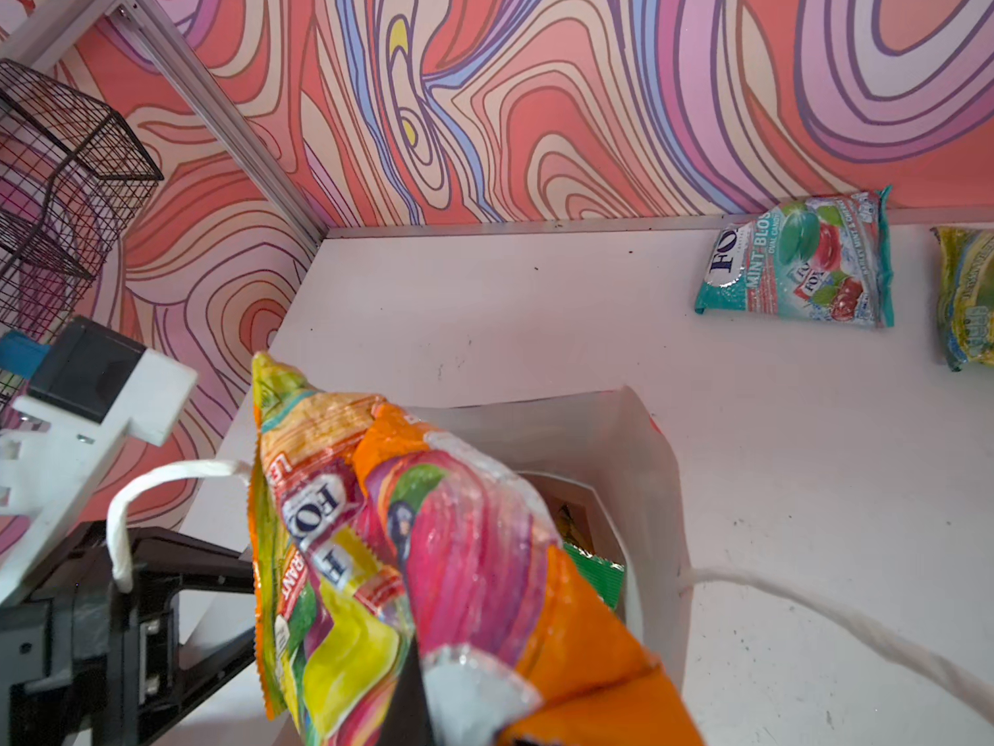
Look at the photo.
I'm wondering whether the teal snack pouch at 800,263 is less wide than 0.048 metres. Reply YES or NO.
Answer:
NO
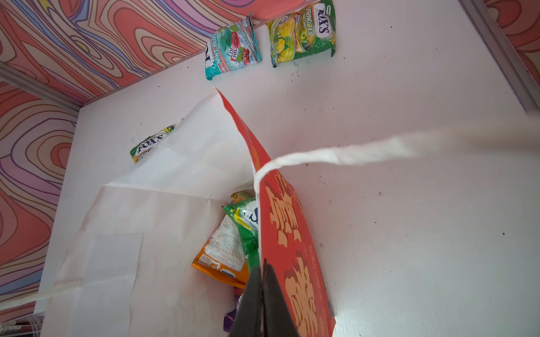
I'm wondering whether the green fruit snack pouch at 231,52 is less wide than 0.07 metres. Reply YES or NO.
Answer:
NO
